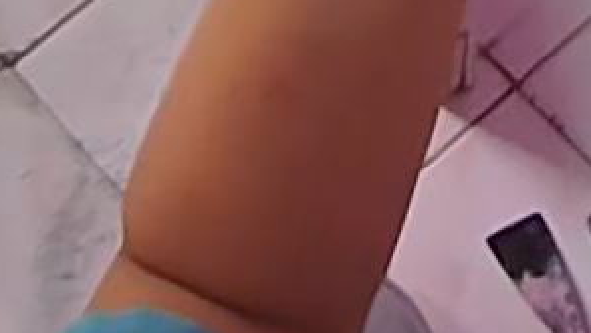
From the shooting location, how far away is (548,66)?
3.444 ft

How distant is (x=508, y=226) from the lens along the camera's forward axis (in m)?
1.001

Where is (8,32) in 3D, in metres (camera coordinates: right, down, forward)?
(-0.243, -0.114, 1.090)

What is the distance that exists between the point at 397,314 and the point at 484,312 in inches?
6.67

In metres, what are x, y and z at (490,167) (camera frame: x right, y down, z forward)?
(0.160, 0.001, 1.018)

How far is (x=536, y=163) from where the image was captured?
39.73 inches

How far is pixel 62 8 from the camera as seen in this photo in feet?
3.581

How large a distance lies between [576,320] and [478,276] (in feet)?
0.279

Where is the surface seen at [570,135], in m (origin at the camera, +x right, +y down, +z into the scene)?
(0.229, -0.026, 1.029)

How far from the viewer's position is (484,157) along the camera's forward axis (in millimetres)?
1021

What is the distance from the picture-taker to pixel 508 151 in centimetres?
101.7

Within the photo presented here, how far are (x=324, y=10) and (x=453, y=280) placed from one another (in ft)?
2.241

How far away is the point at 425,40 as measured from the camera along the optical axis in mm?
366

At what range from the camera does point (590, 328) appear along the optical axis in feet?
3.169

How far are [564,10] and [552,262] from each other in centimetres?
22.2

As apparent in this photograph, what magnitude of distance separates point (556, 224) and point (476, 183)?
7.5cm

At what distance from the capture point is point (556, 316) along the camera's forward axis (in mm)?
976
